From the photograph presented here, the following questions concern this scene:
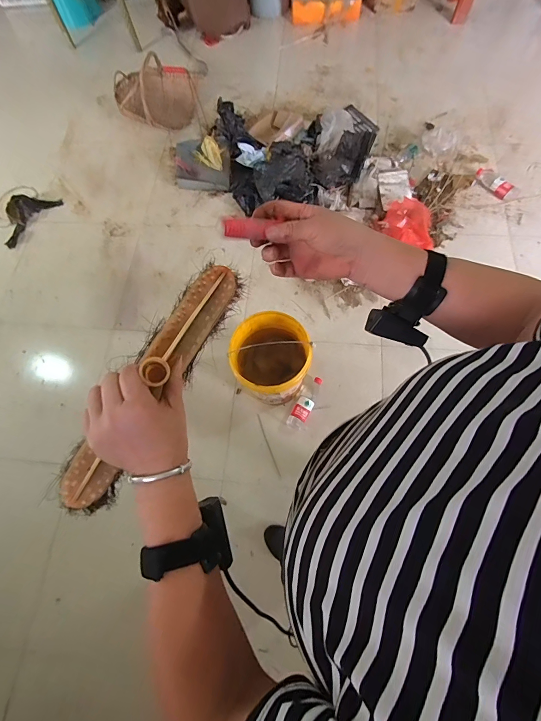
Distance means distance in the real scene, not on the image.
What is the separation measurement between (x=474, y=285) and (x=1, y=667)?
1.61 metres

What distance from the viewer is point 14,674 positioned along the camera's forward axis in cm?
104.3

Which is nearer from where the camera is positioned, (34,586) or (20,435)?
(34,586)

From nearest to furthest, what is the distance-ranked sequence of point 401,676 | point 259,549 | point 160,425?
point 401,676 < point 160,425 < point 259,549

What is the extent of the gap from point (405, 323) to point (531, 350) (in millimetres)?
155

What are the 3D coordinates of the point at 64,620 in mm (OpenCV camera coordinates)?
(-687, 867, 1136)

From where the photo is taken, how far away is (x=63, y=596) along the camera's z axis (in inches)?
45.04

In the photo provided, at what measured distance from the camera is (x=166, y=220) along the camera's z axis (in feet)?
5.17

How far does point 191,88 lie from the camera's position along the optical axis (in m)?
1.70

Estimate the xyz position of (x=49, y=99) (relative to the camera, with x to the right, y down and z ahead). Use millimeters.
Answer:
(-1180, -1392, 1821)

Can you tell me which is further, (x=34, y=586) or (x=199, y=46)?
(x=199, y=46)

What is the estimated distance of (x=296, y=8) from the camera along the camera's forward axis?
182.1cm

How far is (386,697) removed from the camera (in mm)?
159

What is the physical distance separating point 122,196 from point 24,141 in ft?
2.26

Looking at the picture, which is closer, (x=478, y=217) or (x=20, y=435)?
(x=20, y=435)

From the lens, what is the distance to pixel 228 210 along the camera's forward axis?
1.58 m

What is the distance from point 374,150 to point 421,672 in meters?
1.92

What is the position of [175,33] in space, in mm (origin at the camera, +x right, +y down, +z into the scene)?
(-508, -1754, 1825)

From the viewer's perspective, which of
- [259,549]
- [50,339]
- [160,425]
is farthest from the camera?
[50,339]

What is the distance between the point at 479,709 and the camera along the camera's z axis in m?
0.14

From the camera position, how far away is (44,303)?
149.0 cm

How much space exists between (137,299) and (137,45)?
4.636 ft

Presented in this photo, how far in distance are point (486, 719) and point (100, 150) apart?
2174mm
